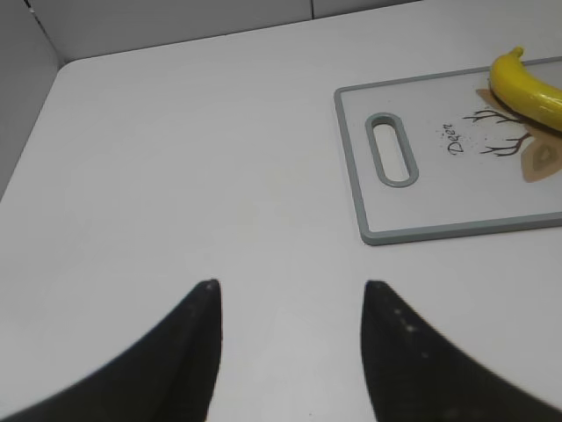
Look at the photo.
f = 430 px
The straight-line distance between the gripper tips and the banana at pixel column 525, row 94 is 0.414 m.
